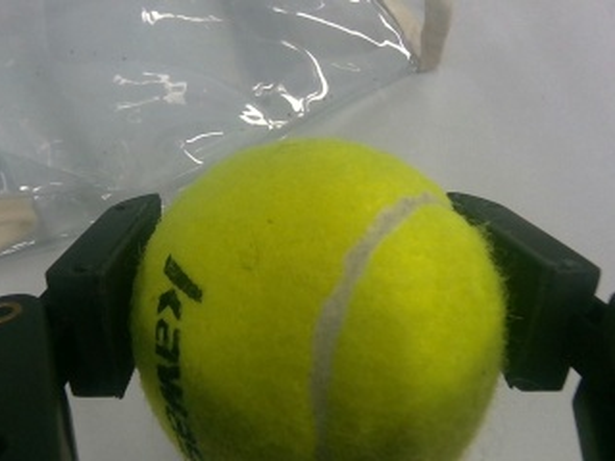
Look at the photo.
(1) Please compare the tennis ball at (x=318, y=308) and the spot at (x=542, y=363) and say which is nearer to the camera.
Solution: The tennis ball at (x=318, y=308)
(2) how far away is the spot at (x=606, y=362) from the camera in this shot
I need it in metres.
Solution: Approximately 0.069 m
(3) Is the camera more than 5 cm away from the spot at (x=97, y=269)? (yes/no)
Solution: Yes
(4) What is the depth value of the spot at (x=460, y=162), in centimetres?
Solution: Approximately 19.4 cm
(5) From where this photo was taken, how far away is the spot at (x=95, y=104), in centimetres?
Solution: Approximately 18.8 cm
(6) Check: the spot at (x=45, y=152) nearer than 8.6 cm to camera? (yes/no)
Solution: No
